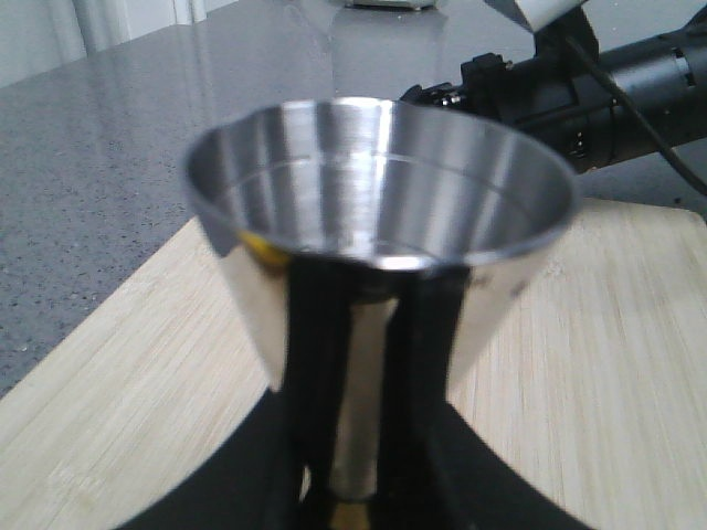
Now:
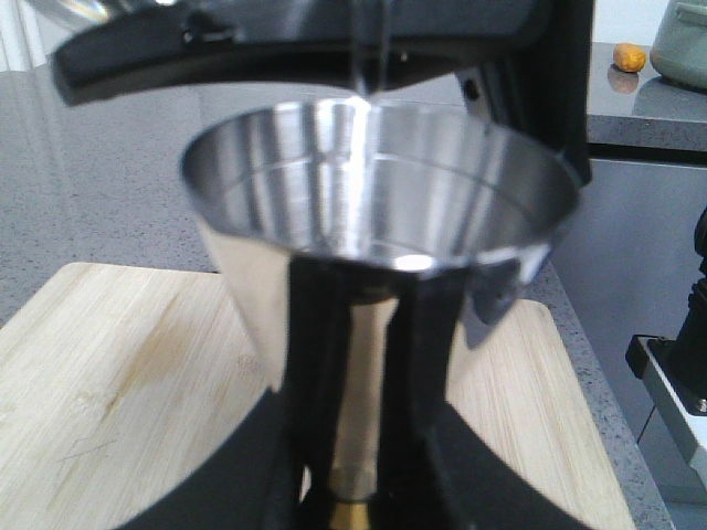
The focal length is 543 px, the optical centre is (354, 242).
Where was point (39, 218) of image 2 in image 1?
hidden
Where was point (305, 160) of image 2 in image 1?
moved
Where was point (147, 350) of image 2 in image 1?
hidden
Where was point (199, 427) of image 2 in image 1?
hidden
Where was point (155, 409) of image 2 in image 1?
hidden
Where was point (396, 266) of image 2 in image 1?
moved
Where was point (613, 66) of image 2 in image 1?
out of view
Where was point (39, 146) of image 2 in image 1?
[212, 81]
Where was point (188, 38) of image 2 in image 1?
out of view
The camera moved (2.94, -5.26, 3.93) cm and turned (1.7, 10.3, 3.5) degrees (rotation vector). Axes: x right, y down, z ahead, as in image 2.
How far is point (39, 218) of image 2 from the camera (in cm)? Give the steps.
In image 1: hidden, so can't triangulate
Depth by eye ~ 39.7 cm
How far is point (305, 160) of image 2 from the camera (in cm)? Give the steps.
In image 1: it moved, so can't triangulate
Depth by eye ~ 8.9 cm
